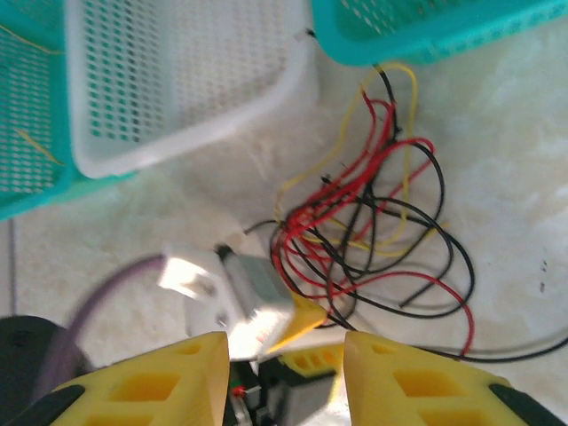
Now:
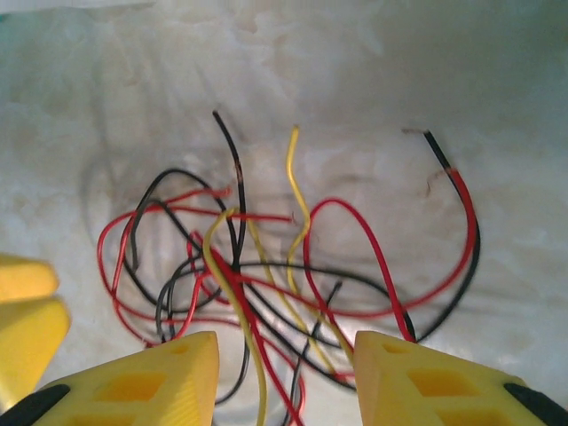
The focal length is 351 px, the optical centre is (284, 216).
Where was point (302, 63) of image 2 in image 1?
[287, 158]
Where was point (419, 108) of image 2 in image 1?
[349, 167]
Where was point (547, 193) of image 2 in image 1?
[425, 195]
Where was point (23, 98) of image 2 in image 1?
[145, 212]
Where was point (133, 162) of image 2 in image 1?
[206, 234]
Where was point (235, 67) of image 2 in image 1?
[254, 169]
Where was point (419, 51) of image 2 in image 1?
[342, 139]
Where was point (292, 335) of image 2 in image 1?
hidden
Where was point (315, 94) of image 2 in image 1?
[296, 172]
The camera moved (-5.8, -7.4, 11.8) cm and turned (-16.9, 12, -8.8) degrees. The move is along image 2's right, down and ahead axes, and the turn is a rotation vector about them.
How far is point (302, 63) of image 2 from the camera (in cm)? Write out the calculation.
In image 1: (287, 158)
Lens distortion: small
With the camera's turn undone = (287, 158) rotated by (16.9, -12, 8.8) degrees = (227, 36)
Parallax in x = 227 − 302 = -75 px
Pixels from centre = 227 − 284 = -57 px
Depth = (focal length × move right − pixels from centre × move ahead) ÷ parallax = (351 × (-5.8) − (-57) × 11.8) ÷ (-75) = (-2035.8 − (-672.6)) ÷ (-75) = -1363.2 ÷ (-75) = 18.2 cm
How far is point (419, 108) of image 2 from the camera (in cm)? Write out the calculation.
In image 1: (349, 167)
Lens distortion: small
With the camera's turn undone = (349, 167) rotated by (16.9, -12, 8.8) degrees = (292, 62)
Parallax in x = 292 − 419 = -127 px
Pixels from centre = 292 − 284 = 8 px
Depth = (focal length × move right − pixels from centre × move ahead) ÷ parallax = (351 × (-5.8) − 8 × 11.8) ÷ (-127) = (-2035.8 − 94.4) ÷ (-127) = -2130.2 ÷ (-127) = 16.8 cm
